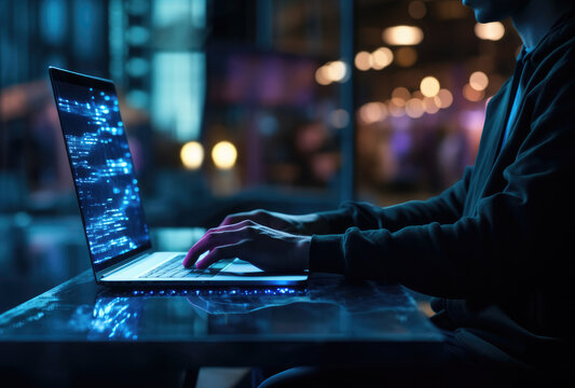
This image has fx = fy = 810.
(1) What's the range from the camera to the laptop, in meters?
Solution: 0.977 m
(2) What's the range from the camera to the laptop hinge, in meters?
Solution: 0.930 m
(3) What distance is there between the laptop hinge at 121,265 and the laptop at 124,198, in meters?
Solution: 0.090 m
